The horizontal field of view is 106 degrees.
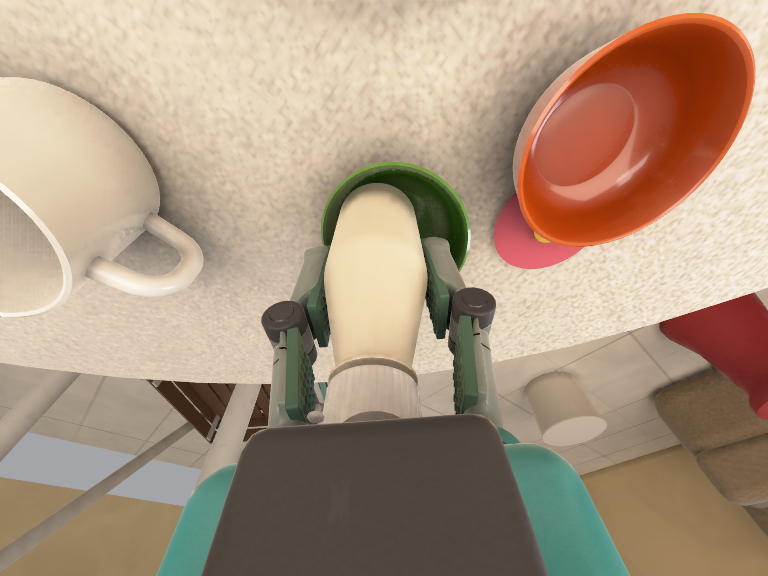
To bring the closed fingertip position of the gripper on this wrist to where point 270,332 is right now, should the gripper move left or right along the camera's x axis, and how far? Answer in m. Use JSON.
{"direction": "left", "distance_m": 0.036}

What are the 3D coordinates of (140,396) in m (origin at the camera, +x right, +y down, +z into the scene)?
(-1.403, 0.625, 1.663)

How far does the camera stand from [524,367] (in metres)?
1.624

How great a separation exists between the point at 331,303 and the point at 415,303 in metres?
0.029

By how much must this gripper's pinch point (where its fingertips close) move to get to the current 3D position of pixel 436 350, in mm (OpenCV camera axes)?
(53, 65, 143)

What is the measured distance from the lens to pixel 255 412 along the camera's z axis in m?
1.330

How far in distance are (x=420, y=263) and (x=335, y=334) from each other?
0.044 metres

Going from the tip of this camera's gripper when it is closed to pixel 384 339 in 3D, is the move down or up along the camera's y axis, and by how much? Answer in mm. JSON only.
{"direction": "down", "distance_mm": 19}

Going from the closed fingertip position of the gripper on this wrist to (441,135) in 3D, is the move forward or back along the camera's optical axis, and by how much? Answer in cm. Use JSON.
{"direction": "forward", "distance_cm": 2.5}

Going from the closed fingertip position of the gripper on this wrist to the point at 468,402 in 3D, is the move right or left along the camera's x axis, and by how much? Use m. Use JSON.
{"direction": "right", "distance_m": 0.025}

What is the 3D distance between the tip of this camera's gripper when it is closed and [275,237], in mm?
98

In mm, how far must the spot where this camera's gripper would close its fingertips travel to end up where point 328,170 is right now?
79

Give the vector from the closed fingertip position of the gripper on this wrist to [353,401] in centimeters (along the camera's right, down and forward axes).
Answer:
(-0.4, 3.1, -6.9)

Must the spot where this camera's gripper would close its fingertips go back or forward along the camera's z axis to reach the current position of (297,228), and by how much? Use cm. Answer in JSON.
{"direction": "forward", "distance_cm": 5.7}

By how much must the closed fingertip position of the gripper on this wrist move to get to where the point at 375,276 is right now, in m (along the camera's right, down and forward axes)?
(0.000, 0.001, -0.040)

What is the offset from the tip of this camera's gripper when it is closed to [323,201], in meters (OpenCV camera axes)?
(-0.036, -0.050, 0.046)

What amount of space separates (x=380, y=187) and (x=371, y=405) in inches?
4.54

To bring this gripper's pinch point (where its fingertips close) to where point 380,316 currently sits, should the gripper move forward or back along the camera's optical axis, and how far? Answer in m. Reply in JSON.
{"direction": "back", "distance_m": 0.049}

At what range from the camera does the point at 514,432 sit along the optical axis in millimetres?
2134

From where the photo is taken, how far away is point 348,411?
66 mm
